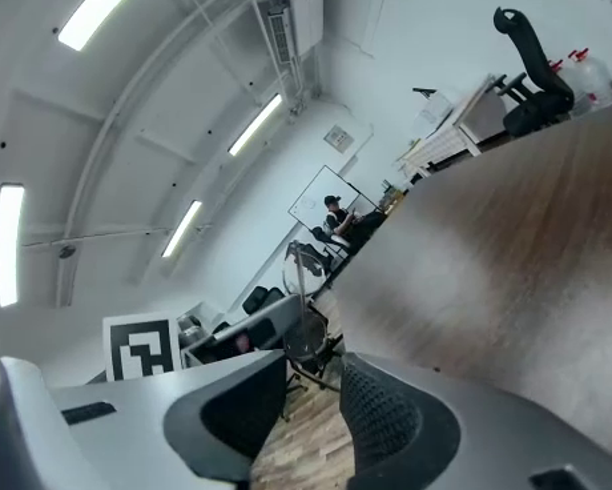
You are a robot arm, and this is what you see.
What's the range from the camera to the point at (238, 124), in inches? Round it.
roughly 117 in
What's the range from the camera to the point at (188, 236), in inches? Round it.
roughly 163 in
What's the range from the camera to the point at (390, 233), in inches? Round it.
roughly 36 in
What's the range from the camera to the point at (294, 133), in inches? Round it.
roughly 161 in
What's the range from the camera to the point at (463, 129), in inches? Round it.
roughly 82 in
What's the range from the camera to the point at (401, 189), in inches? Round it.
roughly 160 in
